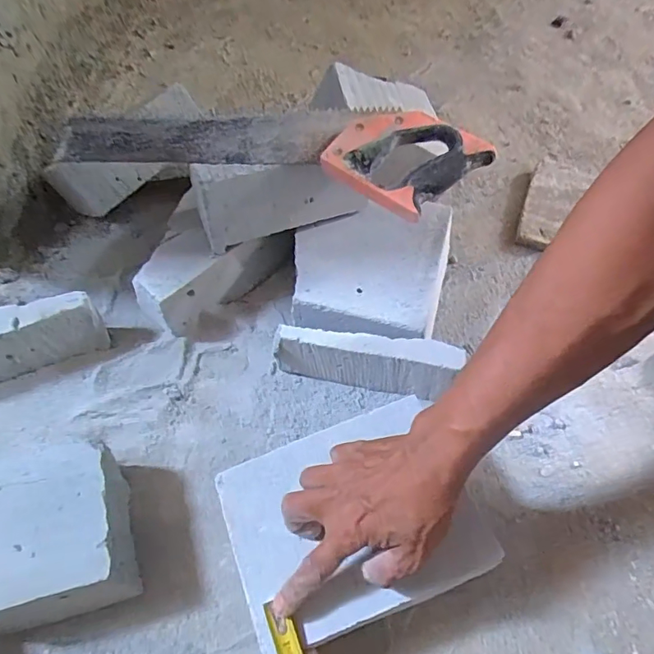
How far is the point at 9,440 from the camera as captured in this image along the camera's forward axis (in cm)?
51.8

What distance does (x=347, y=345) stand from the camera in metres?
0.500

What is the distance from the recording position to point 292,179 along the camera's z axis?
536mm

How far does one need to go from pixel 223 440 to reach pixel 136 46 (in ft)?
2.798

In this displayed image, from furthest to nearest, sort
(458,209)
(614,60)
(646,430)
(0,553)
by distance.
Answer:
1. (614,60)
2. (458,209)
3. (646,430)
4. (0,553)

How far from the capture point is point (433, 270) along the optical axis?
0.558 meters

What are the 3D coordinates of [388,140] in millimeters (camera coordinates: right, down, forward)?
(64, -194, 507)

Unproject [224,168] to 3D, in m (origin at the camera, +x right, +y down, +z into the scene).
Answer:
(-0.107, -0.167, 0.512)

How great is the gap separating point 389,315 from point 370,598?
0.890 ft

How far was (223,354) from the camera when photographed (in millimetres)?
585

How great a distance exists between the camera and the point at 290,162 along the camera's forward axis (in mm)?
517

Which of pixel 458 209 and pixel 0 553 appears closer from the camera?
pixel 0 553

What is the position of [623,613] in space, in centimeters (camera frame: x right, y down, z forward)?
(26.2, 25.3, 43.1)

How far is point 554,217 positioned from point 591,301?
0.459 metres

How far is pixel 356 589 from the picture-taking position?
0.374m

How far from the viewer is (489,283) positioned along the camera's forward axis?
65.0cm

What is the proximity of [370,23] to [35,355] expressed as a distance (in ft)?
3.016

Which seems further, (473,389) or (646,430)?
(646,430)

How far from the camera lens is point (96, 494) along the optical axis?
41.9 centimetres

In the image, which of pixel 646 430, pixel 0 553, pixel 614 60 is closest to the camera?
pixel 0 553

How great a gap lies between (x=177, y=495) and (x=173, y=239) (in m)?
0.294

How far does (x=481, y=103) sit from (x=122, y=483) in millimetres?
836

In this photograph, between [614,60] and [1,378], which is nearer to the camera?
[1,378]
